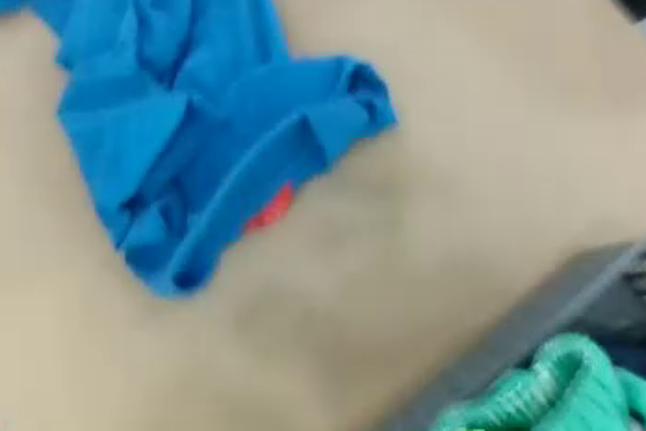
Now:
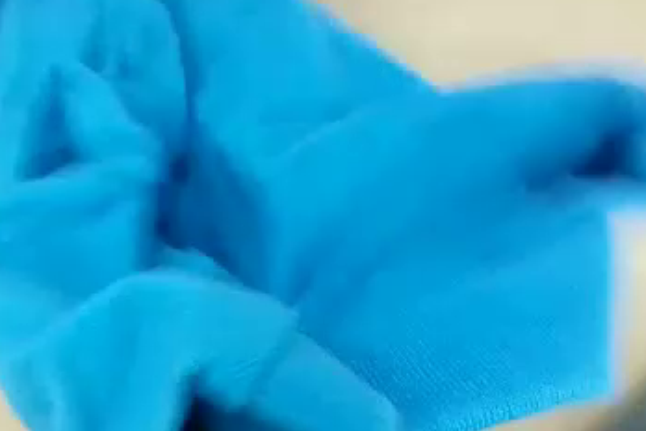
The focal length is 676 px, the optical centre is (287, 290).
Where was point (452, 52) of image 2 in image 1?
[392, 11]
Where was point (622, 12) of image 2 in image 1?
out of view
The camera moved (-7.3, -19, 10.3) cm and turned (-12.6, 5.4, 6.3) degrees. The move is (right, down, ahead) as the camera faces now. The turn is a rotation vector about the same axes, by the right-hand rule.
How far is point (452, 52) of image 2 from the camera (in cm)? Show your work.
In image 1: (392, 11)
Lens distortion: too large to triangulate
Depth: about 30.7 cm
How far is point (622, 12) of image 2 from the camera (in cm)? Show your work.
In image 1: out of view, so can't triangulate
Depth: about 30.1 cm
